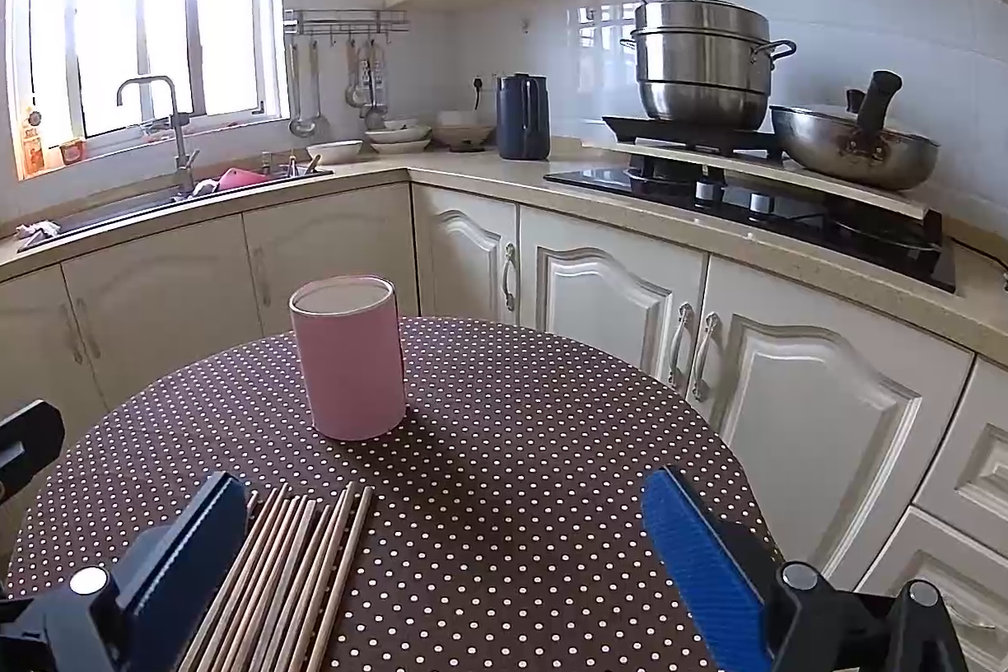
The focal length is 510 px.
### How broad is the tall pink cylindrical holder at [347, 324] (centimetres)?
roughly 7.9 centimetres

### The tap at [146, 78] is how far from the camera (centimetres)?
Estimated at 111.9 centimetres.

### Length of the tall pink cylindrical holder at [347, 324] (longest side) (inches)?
5.4 inches, roughly.

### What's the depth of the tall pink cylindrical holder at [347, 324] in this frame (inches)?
Estimated at 14.2 inches.

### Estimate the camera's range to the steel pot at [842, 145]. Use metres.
Estimated at 0.535 metres.

